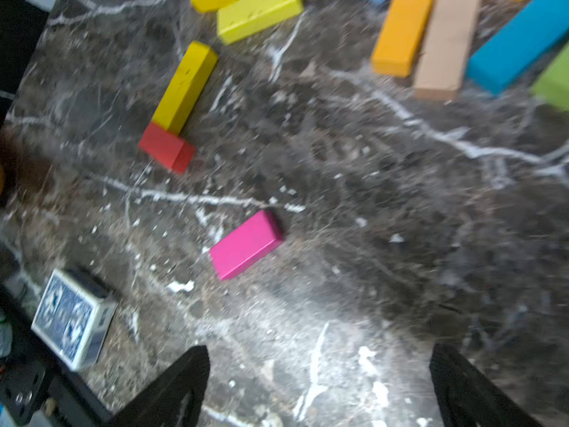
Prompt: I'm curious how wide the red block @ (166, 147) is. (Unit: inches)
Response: 1.2 in

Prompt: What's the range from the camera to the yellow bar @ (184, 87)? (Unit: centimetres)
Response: It's 25.0 cm away.

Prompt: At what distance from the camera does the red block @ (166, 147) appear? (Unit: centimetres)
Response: 24.4 cm.

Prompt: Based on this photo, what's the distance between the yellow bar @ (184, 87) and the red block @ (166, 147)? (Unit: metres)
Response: Around 0.062 m.

